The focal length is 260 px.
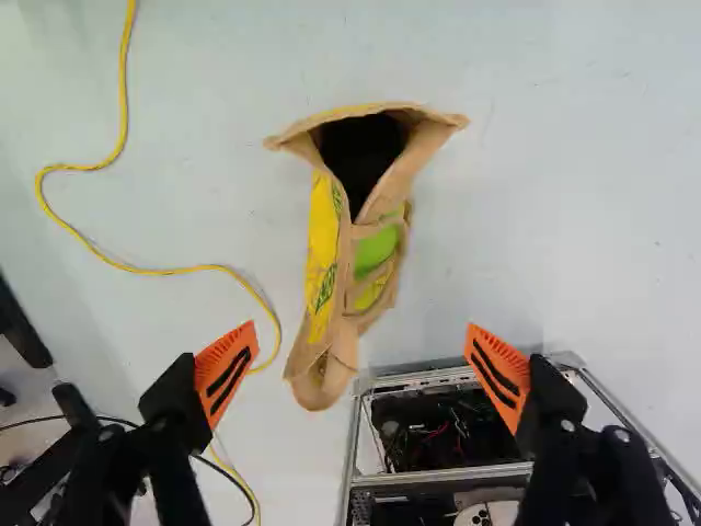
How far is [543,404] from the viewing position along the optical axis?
11.3cm

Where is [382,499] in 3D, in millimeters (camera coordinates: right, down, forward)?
(37, 390, 455)

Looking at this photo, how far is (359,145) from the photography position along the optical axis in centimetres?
53.4

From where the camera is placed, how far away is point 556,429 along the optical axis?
0.10 metres

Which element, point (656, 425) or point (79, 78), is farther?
point (656, 425)

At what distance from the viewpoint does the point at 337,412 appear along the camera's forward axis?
844 millimetres

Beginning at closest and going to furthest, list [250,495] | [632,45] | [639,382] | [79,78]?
[632,45] → [79,78] → [639,382] → [250,495]

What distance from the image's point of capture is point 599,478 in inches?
4.00

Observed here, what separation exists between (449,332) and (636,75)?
0.64 metres

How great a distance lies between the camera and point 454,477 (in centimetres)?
44.5

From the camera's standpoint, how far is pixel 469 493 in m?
0.43

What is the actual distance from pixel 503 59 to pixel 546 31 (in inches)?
3.17

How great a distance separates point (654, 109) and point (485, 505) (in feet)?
2.52

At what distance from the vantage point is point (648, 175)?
0.53 metres

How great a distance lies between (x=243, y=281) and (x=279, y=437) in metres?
0.59

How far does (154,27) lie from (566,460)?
0.83 meters

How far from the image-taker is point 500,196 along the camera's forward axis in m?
0.57

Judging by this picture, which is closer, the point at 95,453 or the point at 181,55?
the point at 95,453

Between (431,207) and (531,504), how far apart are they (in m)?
0.56

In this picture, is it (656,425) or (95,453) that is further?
(656,425)

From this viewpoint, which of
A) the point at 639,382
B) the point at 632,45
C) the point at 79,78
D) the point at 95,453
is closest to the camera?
the point at 95,453

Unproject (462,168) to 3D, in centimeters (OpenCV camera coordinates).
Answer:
(21.2, -22.5, 54.9)

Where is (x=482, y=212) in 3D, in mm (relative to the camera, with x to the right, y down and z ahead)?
(268, -140, 581)
